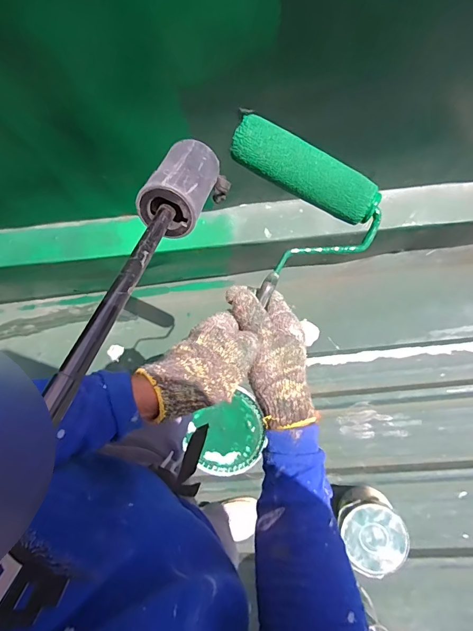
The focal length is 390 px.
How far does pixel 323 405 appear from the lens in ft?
4.425

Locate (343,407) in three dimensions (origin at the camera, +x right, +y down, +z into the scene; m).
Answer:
(0.369, 0.317, 1.346)

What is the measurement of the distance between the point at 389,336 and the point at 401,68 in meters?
0.820

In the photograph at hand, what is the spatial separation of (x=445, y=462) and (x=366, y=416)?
10.81 inches

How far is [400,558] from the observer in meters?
1.048

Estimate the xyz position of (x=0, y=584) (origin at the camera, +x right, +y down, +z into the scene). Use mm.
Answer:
(-106, 121, 174)

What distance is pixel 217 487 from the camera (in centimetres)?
136.9

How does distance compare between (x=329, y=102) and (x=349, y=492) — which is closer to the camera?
(x=329, y=102)

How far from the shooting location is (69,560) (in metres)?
0.207

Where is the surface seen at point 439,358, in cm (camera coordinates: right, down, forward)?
(68.5, 14.6, 131.5)

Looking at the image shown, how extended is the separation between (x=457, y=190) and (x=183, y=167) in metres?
1.173

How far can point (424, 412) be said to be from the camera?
1.292 meters

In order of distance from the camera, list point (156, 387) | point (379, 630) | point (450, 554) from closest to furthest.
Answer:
point (156, 387)
point (379, 630)
point (450, 554)

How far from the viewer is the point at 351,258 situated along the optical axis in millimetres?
1374

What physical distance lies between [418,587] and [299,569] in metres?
1.157

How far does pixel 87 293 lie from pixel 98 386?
137.8cm

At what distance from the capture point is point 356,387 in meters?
1.347

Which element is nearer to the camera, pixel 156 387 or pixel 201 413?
pixel 156 387

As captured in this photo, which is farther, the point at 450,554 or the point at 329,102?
the point at 450,554

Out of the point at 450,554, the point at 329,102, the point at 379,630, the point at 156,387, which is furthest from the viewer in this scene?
the point at 450,554

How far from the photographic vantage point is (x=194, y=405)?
0.346m

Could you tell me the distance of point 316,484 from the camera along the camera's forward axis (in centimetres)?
38.3

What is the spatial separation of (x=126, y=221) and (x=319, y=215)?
56.6 cm
